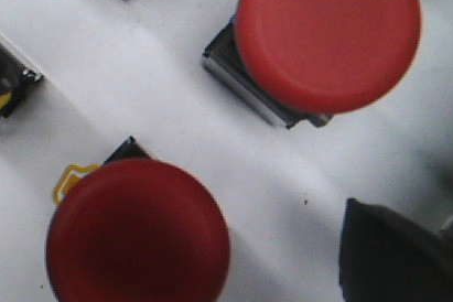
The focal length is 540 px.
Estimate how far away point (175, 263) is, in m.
0.110
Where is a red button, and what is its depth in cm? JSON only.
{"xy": [327, 15], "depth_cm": 11.2}
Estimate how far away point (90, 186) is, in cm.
11.2
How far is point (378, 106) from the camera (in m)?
0.185
